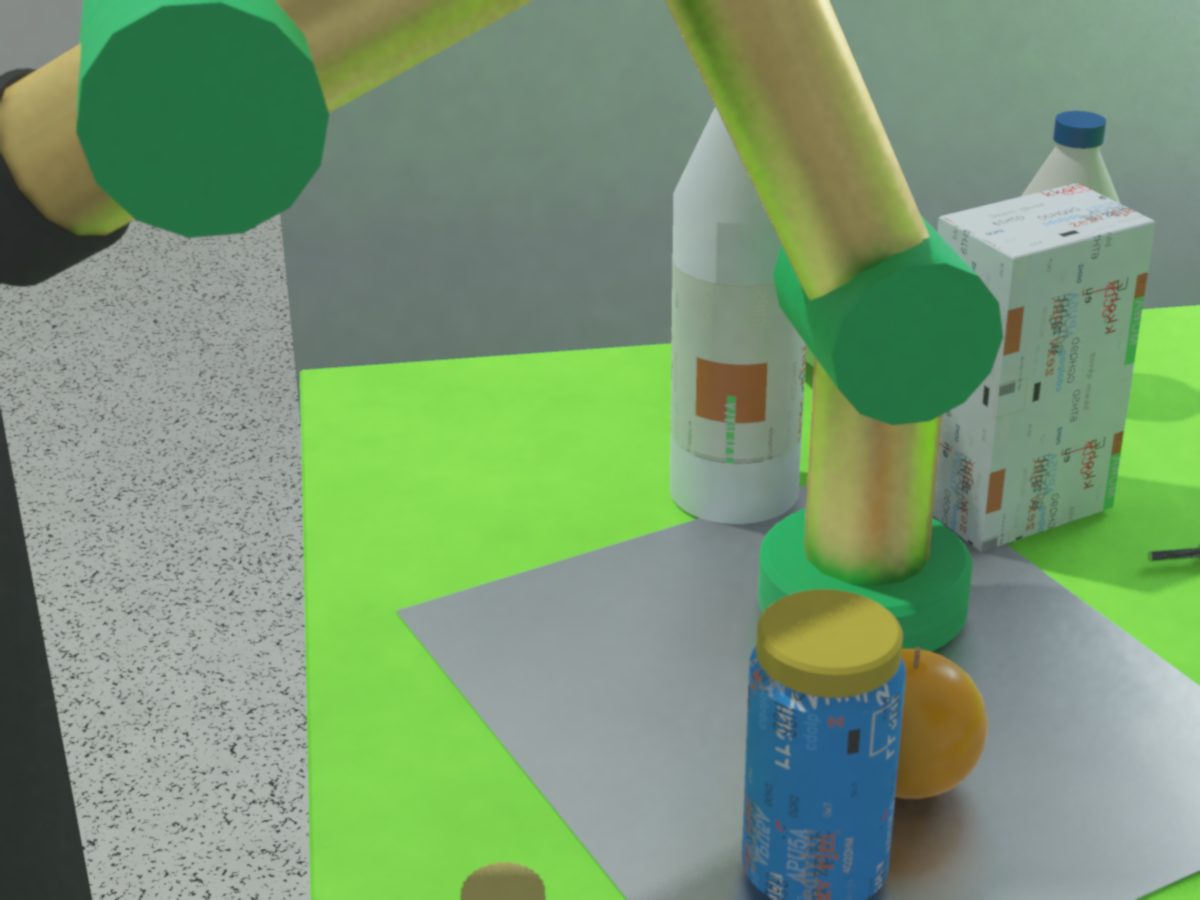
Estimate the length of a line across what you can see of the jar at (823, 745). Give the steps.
True span ≈ 6.3 cm
Edges: (746, 742), (898, 748)
Apparent span = √((898 − 746)² + (748 − 742)²) = 152 px
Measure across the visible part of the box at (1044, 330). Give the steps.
True span ≈ 19.1 cm
Edges: (1042, 530), (1047, 190)
Apparent span = √((1047 − 1042)² + (530 − 190)²) = 340 px
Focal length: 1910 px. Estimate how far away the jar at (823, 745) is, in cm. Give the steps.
Depth = focal length × true span ÷ apparent span = 1910 × 6.3 ÷ 152 = 79.2 cm
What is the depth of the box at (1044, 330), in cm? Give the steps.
Depth = focal length × true span ÷ apparent span = 1910 × 19.1 ÷ 340 = 107.3 cm
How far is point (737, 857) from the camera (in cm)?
85.5
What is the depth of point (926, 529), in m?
0.98
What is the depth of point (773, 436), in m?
1.07
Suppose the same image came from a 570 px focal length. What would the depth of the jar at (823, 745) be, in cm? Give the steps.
Depth = focal length × true span ÷ apparent span = 570 × 6.3 ÷ 152 = 23.6 cm
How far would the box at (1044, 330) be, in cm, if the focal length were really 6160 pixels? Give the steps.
Depth = focal length × true span ÷ apparent span = 6160 × 19.1 ÷ 340 = 346.0 cm
